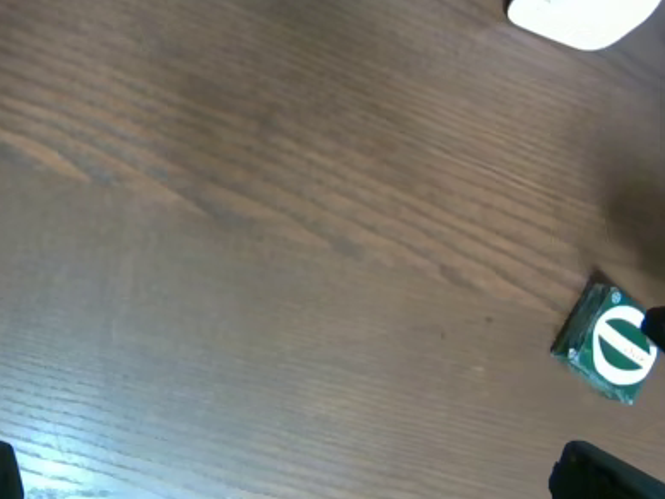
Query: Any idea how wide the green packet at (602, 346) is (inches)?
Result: Looks like 2.6 in.
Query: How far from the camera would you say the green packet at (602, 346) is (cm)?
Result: Depth: 39.2 cm.
